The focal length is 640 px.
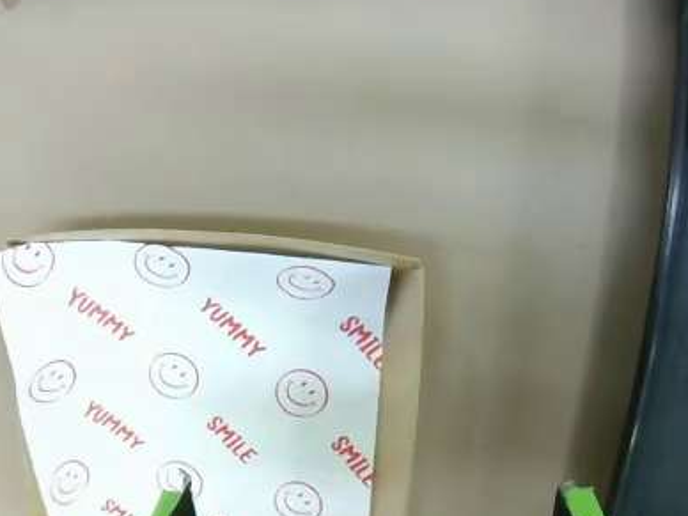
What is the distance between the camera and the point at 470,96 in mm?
196

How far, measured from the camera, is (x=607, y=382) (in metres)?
0.20

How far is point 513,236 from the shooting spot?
0.660 ft

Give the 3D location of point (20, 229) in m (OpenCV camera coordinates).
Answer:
(-0.120, -0.013, 0.218)

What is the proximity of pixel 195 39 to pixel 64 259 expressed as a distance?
8.2 centimetres

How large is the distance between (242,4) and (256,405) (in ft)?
0.44

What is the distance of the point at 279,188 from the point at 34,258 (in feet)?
0.27

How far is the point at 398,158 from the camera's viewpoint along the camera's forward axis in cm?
20.1

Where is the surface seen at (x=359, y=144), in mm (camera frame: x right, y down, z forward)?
(5, -36, 202)

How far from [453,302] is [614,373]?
0.06 m

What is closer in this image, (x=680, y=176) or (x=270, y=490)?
(x=680, y=176)

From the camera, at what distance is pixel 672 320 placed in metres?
0.19

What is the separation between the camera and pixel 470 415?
0.21m

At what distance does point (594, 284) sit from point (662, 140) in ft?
0.17

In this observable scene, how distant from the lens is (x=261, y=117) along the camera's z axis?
0.667 feet

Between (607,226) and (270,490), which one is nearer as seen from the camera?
(607,226)

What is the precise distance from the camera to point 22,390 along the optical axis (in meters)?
0.19

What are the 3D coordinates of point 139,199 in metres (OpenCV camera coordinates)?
(-0.070, -0.021, 0.212)

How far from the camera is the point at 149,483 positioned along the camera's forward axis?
22.5cm

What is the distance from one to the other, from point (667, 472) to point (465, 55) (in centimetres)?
15.9
